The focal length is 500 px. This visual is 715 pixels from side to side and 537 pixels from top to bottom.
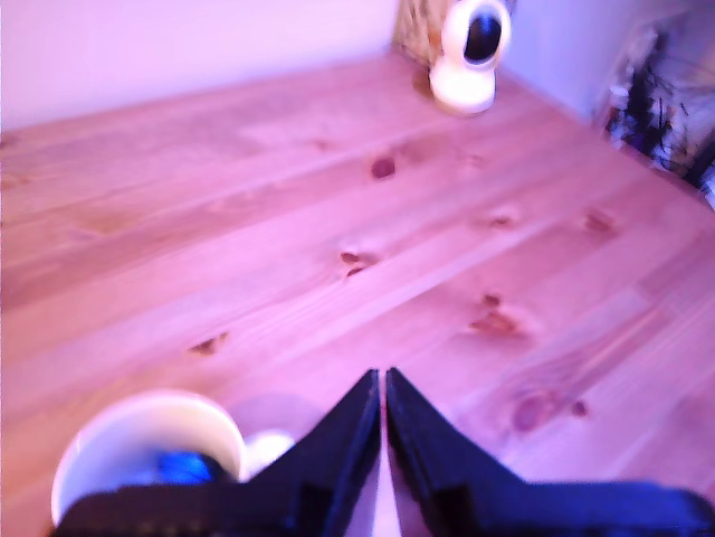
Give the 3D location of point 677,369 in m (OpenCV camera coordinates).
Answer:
(0.255, 0.078, 0.408)

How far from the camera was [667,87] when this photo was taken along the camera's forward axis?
1272 mm

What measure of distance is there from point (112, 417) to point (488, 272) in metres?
0.32

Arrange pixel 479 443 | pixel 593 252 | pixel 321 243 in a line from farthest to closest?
pixel 593 252, pixel 321 243, pixel 479 443

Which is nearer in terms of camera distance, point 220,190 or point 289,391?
point 289,391

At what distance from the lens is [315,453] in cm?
8.6

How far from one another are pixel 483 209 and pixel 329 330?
221 mm

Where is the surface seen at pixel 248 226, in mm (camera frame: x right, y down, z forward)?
(-101, -42, 453)

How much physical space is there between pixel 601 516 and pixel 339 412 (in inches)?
2.25

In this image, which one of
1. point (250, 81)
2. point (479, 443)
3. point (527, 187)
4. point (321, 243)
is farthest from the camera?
point (250, 81)

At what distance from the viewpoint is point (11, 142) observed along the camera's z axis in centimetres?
48.3

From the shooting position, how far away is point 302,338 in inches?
15.06

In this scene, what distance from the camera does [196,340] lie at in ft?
1.21

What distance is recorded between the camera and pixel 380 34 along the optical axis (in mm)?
689

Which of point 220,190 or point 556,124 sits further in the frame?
point 556,124

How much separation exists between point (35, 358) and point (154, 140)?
0.26m

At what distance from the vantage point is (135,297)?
388 millimetres

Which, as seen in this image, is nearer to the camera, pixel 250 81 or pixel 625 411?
pixel 625 411

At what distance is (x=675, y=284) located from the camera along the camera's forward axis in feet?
1.55

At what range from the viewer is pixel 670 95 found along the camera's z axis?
1.25m

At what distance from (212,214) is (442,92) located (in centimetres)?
33.6

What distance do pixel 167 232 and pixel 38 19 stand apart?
22.4 cm

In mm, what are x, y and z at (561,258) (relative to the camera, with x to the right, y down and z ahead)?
(189, -13, 477)
